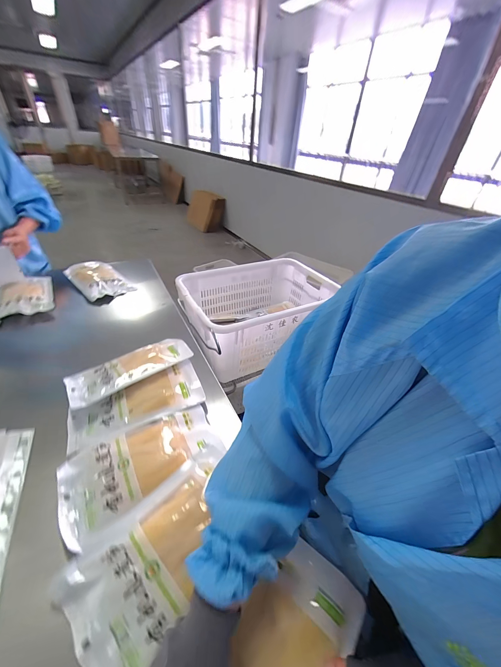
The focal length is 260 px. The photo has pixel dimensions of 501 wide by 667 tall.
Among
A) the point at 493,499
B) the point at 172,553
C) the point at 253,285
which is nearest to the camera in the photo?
the point at 493,499

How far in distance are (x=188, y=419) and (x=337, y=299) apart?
0.38 metres

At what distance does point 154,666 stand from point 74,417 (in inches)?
15.41

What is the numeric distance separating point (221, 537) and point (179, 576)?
130 millimetres

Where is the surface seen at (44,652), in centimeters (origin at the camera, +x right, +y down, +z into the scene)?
(-32.5, 50.4, 40.7)

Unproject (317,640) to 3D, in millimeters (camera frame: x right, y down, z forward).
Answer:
(74, 339, 285)

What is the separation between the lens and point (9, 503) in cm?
38.9

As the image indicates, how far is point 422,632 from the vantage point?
0.21 m

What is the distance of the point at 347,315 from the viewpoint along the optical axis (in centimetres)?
22.5

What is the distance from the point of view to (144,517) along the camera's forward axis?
0.37 meters

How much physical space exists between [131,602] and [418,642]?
0.30 m

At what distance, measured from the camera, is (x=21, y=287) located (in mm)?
824

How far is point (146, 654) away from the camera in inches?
11.20

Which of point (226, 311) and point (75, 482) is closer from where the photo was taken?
point (75, 482)

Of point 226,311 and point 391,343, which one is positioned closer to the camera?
point 391,343

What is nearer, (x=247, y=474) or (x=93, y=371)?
(x=247, y=474)

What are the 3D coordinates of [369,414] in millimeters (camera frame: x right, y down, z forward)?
(96, 65, 208)

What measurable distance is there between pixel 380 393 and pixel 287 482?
0.18 metres

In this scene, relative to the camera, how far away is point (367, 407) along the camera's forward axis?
0.21 m

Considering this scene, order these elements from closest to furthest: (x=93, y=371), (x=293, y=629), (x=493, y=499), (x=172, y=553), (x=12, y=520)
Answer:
1. (x=493, y=499)
2. (x=293, y=629)
3. (x=172, y=553)
4. (x=12, y=520)
5. (x=93, y=371)

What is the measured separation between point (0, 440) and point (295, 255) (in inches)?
84.41

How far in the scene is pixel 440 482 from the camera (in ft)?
0.56

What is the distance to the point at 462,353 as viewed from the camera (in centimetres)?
15.9
